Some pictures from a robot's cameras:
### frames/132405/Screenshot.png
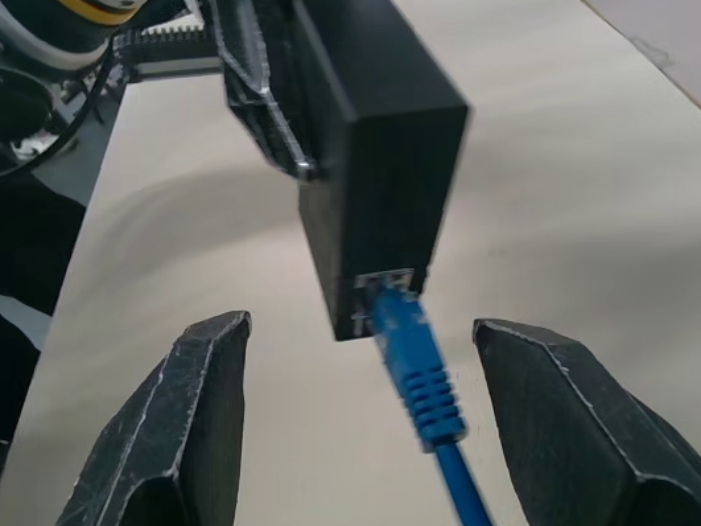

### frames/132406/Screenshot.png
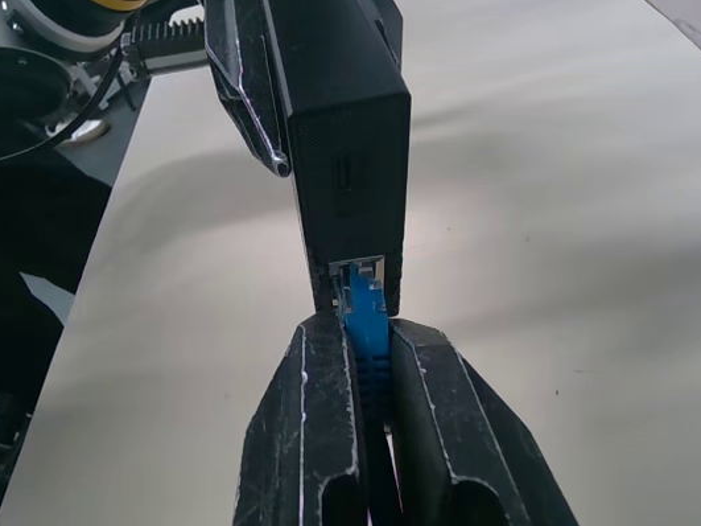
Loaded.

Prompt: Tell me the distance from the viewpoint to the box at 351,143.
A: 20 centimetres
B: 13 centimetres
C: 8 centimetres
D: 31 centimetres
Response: C

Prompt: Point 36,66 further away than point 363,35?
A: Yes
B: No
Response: A

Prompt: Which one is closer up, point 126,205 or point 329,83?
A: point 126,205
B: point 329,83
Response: B

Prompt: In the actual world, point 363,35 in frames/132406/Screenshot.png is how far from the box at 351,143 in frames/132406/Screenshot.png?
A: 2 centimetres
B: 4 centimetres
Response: A

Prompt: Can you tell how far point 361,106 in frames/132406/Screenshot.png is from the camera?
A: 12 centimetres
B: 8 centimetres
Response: B

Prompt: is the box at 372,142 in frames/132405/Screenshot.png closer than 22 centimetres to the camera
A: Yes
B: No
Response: A

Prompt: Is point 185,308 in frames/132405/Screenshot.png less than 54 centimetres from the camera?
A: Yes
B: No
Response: A

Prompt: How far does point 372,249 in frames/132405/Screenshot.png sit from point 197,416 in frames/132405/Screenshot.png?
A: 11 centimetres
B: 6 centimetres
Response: B

